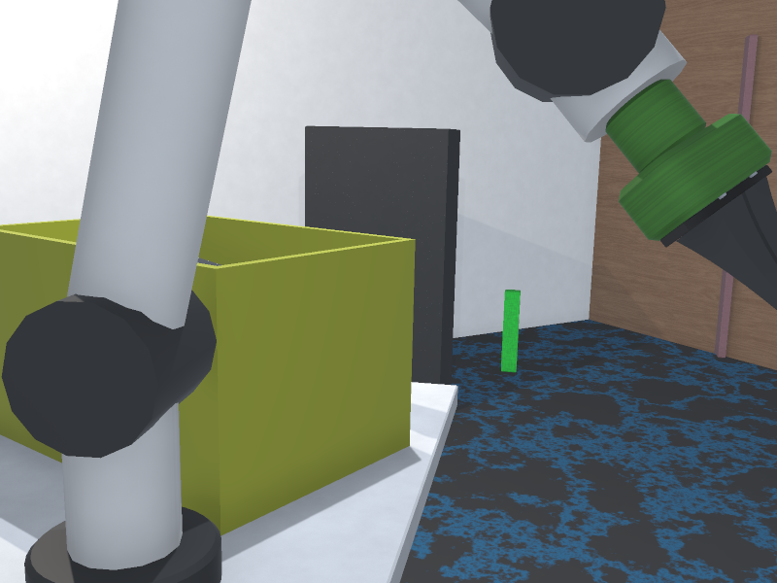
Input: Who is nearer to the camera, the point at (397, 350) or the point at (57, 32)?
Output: The point at (397, 350) sits closer.
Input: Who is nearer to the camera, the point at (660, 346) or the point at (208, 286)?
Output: The point at (208, 286) sits closer.
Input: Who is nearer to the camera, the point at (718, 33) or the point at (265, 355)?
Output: The point at (265, 355) sits closer.
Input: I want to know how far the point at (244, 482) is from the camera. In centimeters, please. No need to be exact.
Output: I'd estimate 68 centimeters.
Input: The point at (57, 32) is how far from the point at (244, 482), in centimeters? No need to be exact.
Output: It's about 274 centimeters.
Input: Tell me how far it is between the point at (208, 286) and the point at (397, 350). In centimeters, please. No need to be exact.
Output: Close to 25 centimeters.
